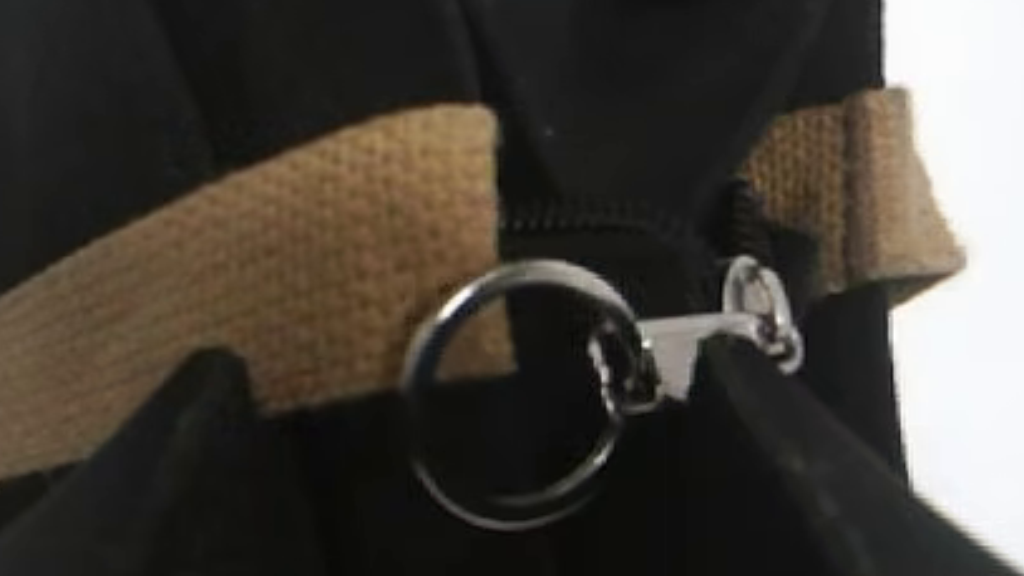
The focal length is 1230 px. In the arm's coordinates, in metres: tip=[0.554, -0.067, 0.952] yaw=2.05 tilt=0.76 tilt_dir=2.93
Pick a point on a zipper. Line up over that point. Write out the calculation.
Zipper: pixel (587, 225)
Going straight down, the gripper lands at: (479, 449)
Gap right in the image ≈ 0.008 m
Gap up in the image ≈ 0.022 m
Image right, in the arm's axes = (cos(yaw), sin(yaw)) = (cos(2.05), sin(2.05)) = (-0.461, 0.887)
Image up, in the arm's axes = (-sin(yaw), cos(yaw)) = (-0.887, -0.461)
Move = gap right × image right + gap up × image up = 0.008 × (-0.461, 0.887) + 0.022 × (-0.887, -0.461) = (-0.023, -0.003) m
Target = tip + move = (0.554, -0.067) + (-0.023, -0.003) = (0.531, -0.070) m
Length of the move = √((-0.023)² + (-0.003)²) = 0.023 m
Already lined up (within 0.02 m)? 0.023 ≥ 0.02, so no
